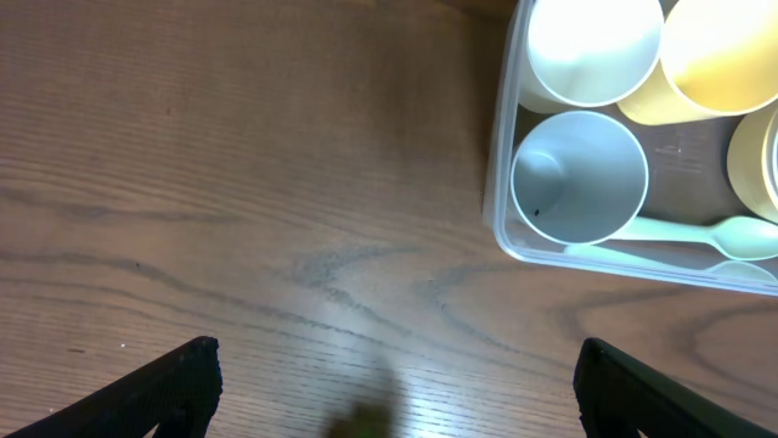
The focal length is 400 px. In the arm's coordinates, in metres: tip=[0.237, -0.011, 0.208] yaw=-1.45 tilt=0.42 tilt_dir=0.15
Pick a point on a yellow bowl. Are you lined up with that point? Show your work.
Yellow bowl: pixel (751, 164)
Going straight down, the gripper lands at: (393, 251)
Error right in the image ≈ 0.245 m
Error up in the image ≈ 0.067 m
Image right, in the arm's axes = (cos(yaw), sin(yaw)) = (cos(-1.45), sin(-1.45)) = (0.121, -0.993)
Image up, in the arm's axes = (-sin(yaw), cos(yaw)) = (0.993, 0.121)
Move = error right × image right + error up × image up = 0.245 × (0.121, -0.993) + 0.067 × (0.993, 0.121) = (0.096, -0.235) m
Target = tip + move = (0.237, -0.011) + (0.096, -0.235) = (0.333, -0.246) m
Length of the move = √(0.096² + (-0.235)²) = 0.254 m
Lined up (within 0.02 m)? 0.254 ≥ 0.02, so no
